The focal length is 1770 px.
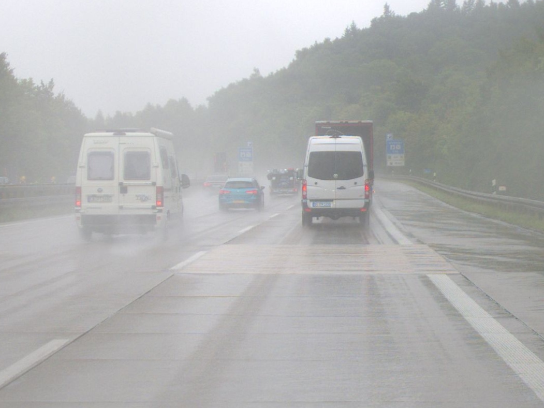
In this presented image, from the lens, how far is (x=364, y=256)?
163 feet

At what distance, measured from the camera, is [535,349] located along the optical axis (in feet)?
50.2

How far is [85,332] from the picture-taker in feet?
54.3

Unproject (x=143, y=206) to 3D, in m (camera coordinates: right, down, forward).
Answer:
(-2.73, 0.06, 37.85)

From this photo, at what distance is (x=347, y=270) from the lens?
164ft

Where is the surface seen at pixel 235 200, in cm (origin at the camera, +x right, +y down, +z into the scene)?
(-148, -15, 7294)

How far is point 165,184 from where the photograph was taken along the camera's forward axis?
124ft

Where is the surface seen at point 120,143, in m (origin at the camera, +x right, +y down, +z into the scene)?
(-3.23, -1.28, 38.01)

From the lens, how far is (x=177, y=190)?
38219 millimetres

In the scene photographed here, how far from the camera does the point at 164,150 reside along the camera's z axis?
1492 inches

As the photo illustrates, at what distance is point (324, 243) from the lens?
164 feet

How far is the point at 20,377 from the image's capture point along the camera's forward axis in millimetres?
13125

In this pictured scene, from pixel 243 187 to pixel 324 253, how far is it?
23352 mm

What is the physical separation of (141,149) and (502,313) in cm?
1990
